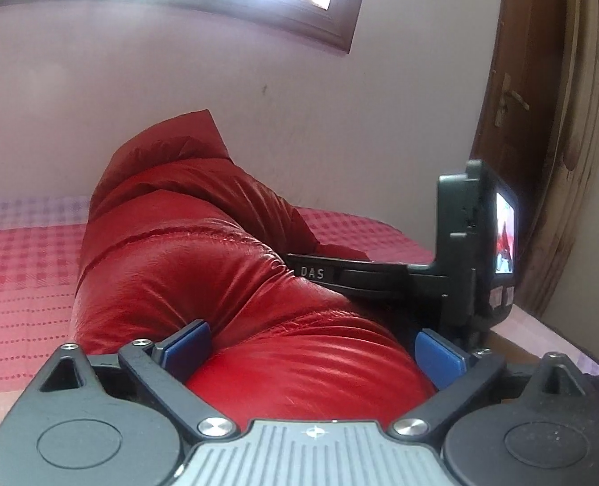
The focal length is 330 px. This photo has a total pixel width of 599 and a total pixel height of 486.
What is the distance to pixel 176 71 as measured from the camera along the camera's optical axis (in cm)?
39.9

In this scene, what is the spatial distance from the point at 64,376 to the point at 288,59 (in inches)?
20.23

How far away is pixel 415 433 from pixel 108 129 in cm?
48.1

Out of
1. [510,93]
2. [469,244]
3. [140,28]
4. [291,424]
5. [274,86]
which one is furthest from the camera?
[510,93]

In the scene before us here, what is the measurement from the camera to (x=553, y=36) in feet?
2.245

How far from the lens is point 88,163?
0.392 meters

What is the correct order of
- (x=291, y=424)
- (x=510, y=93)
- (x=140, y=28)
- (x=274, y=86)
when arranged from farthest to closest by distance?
(x=510, y=93)
(x=274, y=86)
(x=140, y=28)
(x=291, y=424)

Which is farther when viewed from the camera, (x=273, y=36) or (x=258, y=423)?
(x=273, y=36)

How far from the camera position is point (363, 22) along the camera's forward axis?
49.4cm

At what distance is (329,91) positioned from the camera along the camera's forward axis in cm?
52.1

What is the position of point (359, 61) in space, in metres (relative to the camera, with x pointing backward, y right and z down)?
(-0.522, 0.101, -0.324)

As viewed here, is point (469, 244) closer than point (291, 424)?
No

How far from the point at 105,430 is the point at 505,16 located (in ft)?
3.366

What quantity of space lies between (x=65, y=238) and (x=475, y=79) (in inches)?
34.25

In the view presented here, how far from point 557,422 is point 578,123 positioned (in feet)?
3.839

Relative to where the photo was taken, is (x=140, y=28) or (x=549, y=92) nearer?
(x=140, y=28)

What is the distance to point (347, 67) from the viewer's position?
517mm

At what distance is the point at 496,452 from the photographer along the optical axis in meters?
0.046

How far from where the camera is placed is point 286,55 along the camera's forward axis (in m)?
0.464

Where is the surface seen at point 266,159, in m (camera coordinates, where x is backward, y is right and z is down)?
(-0.516, -0.054, -0.133)

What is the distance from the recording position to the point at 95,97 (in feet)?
1.176

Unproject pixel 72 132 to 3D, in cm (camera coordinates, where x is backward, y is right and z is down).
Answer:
(-36.2, -31.5, -15.3)

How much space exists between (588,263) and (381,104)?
0.904 metres
